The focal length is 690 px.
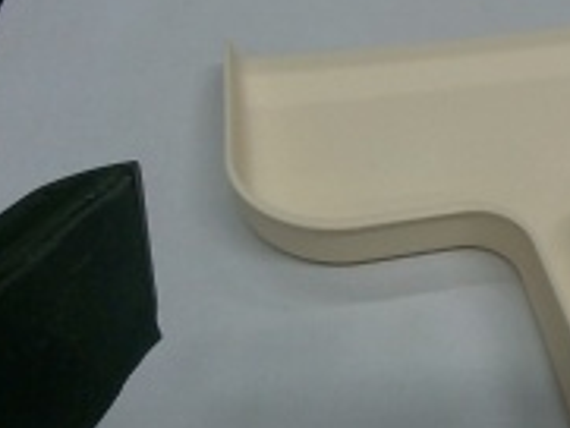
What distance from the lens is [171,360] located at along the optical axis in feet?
0.598

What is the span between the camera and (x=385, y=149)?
0.220 metres

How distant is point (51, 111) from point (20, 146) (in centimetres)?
1.8

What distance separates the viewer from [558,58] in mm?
241

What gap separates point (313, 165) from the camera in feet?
0.718

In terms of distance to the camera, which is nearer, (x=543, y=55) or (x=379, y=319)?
(x=379, y=319)

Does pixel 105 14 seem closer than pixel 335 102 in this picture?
No

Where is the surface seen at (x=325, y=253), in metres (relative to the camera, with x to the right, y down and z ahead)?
(0.012, 0.011, 0.191)

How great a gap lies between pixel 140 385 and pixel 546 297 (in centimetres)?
10.2

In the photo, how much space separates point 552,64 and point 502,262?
0.095 m

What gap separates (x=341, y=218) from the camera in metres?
0.184

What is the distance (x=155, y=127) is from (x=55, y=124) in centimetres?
3.5

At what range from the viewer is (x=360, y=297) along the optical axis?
7.34 inches

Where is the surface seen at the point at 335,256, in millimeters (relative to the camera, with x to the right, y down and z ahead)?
(15, 12, 191)

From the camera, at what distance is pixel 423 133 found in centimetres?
22.2

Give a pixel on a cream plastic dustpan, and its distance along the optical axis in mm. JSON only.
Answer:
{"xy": [511, 124], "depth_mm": 220}

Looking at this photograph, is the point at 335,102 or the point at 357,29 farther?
the point at 357,29

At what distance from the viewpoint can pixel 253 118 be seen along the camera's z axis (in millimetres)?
237
